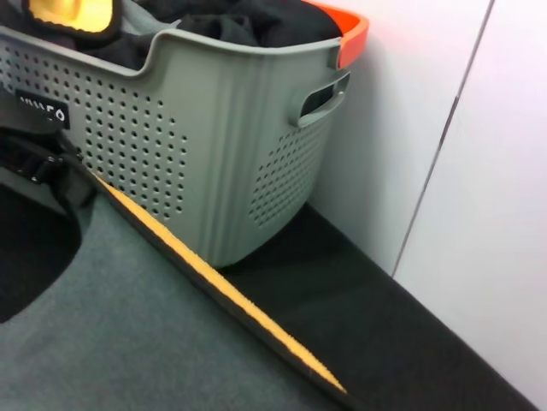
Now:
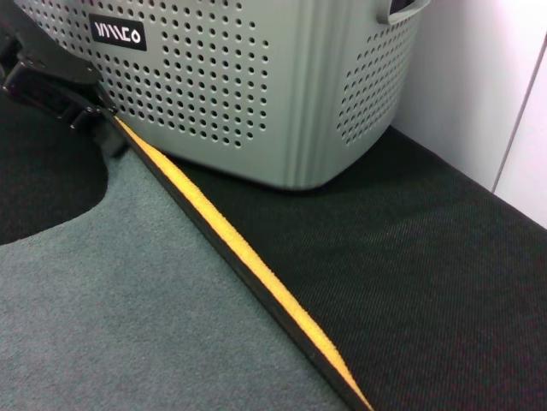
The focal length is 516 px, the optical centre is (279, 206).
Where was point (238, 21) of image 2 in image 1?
[159, 116]
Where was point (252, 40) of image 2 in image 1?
[172, 134]
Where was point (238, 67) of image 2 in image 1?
[158, 155]
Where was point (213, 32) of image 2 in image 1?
[135, 121]
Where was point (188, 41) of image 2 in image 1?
[111, 126]
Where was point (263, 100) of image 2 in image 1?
[180, 186]
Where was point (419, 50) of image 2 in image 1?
[334, 136]
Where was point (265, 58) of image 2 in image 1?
[183, 150]
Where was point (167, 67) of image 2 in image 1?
[89, 146]
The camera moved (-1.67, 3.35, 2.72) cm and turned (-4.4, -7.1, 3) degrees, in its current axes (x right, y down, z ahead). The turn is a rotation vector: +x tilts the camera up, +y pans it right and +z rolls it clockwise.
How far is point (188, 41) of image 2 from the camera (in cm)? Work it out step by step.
Match in image 1: (111, 126)
Lens distortion: small
With the camera's turn undone = (111, 126) rotated by (4.4, 7.1, -3) degrees = (173, 95)
Disparity in y = 95 - 41 = 54 px
Pixels from centre = 95 - 206 = -111 px
Depth = (focal length · move down - pixels from centre · move ahead) / disparity = (516 · 3.35 - (-111) · 2.72) / 54 = (1728.6 - (-301.92)) / 54 = 2030.52 / 54 = 37.6 cm
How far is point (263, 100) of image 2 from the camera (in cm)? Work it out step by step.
Match in image 1: (180, 186)
Lens distortion: small
With the camera's turn undone = (180, 186) rotated by (4.4, 7.1, -3) degrees = (243, 150)
Disparity in y = 150 - 100 = 50 px
Pixels from centre = 150 - 206 = -56 px
Depth = (focal length · move down - pixels from centre · move ahead) / disparity = (516 · 3.35 - (-56) · 2.72) / 50 = (1728.6 - (-152.32)) / 50 = 1880.92 / 50 = 37.6 cm
